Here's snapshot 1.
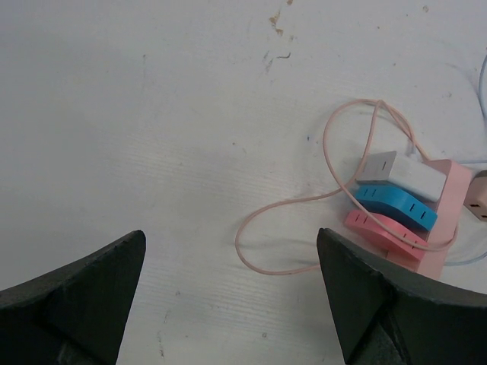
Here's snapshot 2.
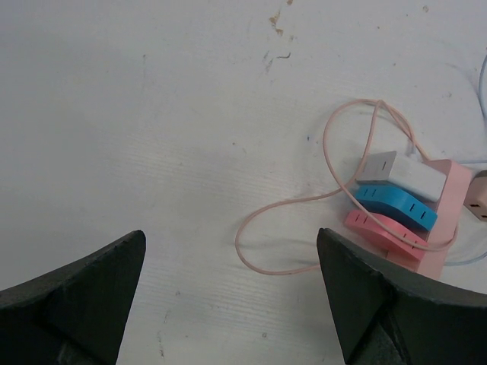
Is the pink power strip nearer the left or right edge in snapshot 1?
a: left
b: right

b

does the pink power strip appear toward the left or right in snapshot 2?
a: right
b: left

a

